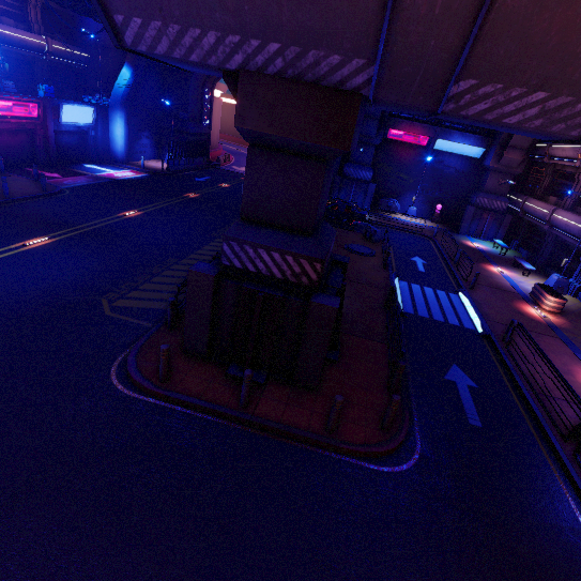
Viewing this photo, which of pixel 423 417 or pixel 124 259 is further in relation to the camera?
pixel 124 259

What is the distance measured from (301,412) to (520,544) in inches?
206

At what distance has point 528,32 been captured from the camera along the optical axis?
5020 millimetres

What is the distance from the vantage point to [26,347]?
971cm

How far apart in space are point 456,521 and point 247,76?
34.2 feet

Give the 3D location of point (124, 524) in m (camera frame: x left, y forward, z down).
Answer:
(2.85, 6.30, 4.04)

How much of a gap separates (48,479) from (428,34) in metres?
10.5

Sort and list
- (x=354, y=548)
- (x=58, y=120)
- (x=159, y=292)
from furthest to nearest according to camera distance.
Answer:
(x=58, y=120)
(x=159, y=292)
(x=354, y=548)

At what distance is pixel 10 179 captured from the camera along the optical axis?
2208cm

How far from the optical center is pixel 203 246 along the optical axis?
18.2 meters

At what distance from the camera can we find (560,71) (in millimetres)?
5364

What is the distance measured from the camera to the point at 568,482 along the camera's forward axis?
8.47 m

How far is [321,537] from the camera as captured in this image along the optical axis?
6.54m

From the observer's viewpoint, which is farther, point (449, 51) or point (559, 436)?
point (559, 436)

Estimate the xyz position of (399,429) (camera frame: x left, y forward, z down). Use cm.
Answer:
(-285, 890, 359)

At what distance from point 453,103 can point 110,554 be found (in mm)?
10070

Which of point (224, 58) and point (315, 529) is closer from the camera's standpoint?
point (315, 529)

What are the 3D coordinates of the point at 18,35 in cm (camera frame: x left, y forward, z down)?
(2156, 2774, -2035)

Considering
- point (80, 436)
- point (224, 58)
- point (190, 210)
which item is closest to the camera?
point (224, 58)

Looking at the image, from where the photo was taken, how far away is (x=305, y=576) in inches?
235

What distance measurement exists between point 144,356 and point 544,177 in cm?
3330

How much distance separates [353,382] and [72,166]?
30.0m

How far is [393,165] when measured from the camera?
34129 mm
